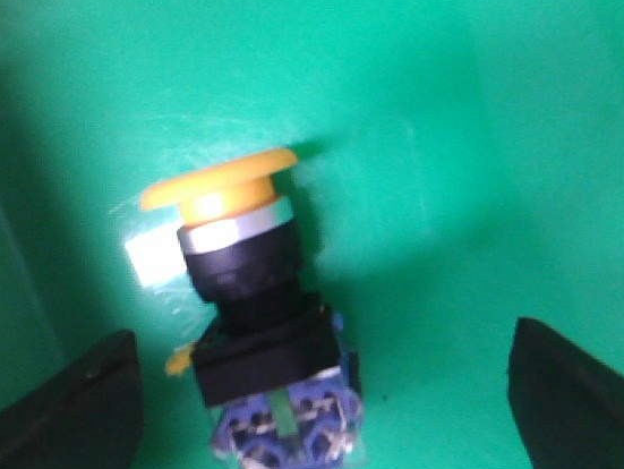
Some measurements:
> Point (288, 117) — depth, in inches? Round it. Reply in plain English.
The camera is separated from point (288, 117) by 6 inches.
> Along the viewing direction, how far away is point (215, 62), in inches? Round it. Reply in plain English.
Point (215, 62) appears at a camera distance of 6 inches.
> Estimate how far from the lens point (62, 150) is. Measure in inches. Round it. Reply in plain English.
The camera sees point (62, 150) at a depth of 6 inches.
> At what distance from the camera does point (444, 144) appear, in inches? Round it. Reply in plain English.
The distance from the camera to point (444, 144) is 6 inches.
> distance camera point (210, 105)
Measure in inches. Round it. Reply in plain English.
In camera coordinates, point (210, 105) has a depth of 6 inches.
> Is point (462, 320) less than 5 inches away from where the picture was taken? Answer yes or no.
no
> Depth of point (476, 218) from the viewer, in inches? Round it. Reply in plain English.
The image puts point (476, 218) at a depth of 6 inches.
